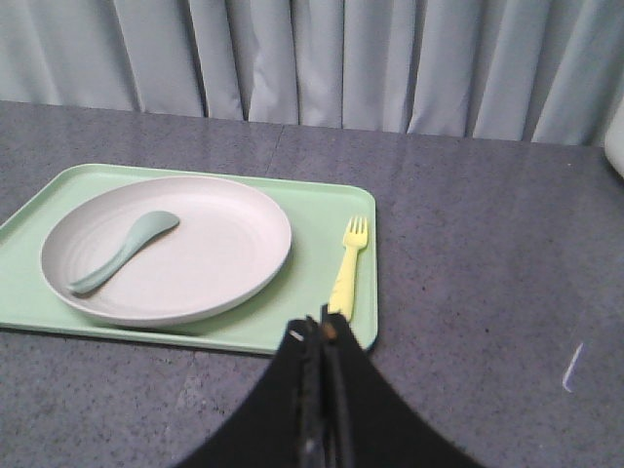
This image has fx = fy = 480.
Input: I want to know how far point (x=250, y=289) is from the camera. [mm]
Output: 393 mm.
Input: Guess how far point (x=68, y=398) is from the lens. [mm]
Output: 341 mm.
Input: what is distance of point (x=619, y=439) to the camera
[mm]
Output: 329 mm.
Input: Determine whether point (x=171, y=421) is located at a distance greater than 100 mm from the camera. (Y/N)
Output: Y.
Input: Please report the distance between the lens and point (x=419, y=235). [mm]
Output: 521 mm.
